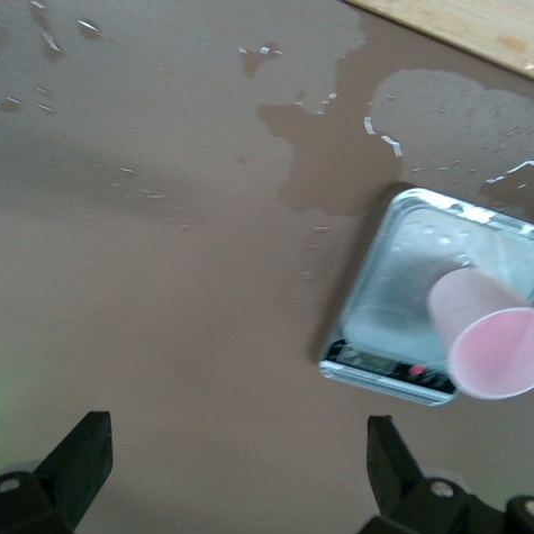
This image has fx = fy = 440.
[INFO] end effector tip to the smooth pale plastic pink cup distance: 22.5 centimeters
